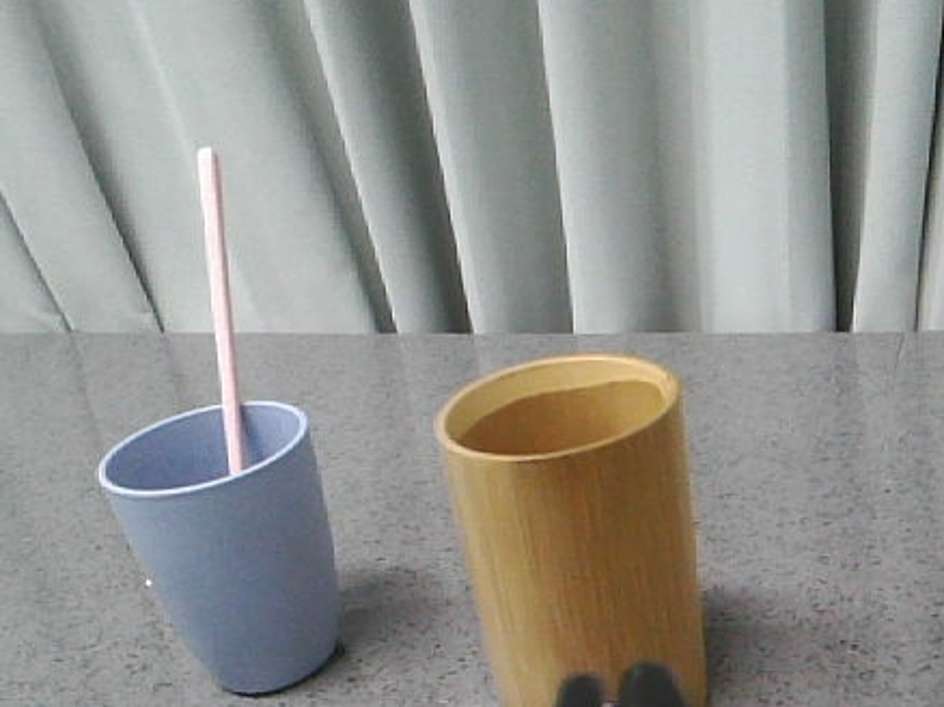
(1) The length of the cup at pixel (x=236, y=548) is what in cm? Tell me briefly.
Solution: close to 12 cm
